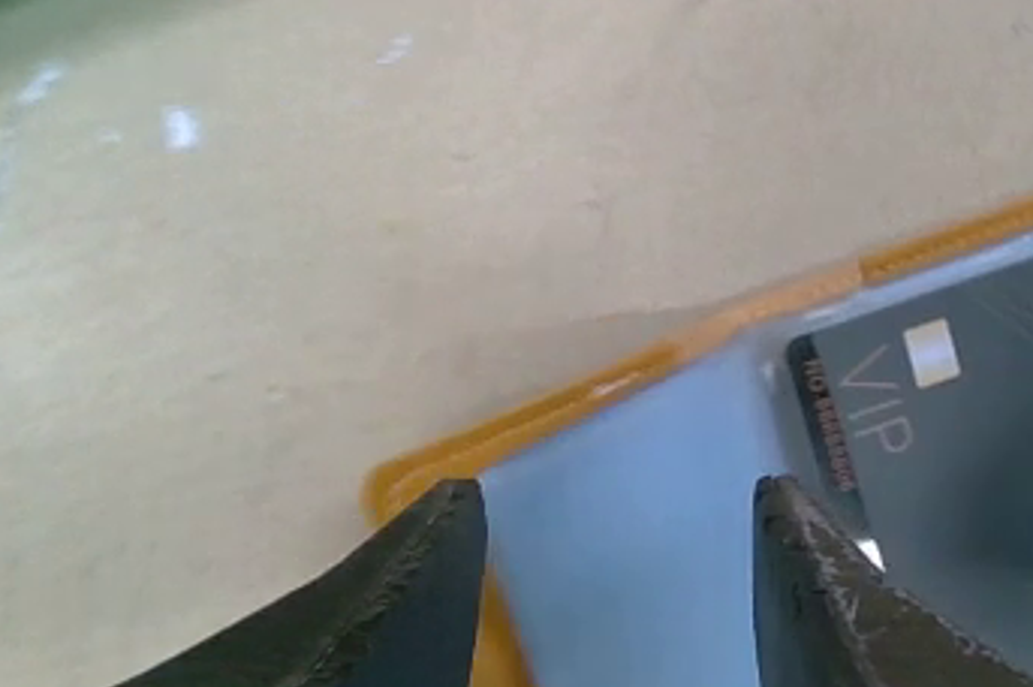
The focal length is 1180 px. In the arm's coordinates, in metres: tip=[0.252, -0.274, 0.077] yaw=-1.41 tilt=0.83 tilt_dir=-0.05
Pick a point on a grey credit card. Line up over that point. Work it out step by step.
Grey credit card: at (944, 402)
Going straight down, the gripper lands at: (569, 457)
Offset right in the image ≈ 0.070 m
Offset up in the image ≈ 0.006 m
Image right, in the arm's axes = (cos(yaw), sin(yaw)) = (cos(-1.41), sin(-1.41)) = (0.160, -0.987)
Image up, in the arm's axes = (-sin(yaw), cos(yaw)) = (0.987, 0.160)
Move = offset right × image right + offset up × image up = 0.070 × (0.160, -0.987) + 0.006 × (0.987, 0.160) = (0.017, -0.068) m
Target = tip + move = (0.252, -0.274) + (0.017, -0.068) = (0.269, -0.342) m
Length of the move = √(0.017² + (-0.068)²) = 0.070 m
Lined up before moving (within 0.02 m)? 0.070 ≥ 0.02, so no
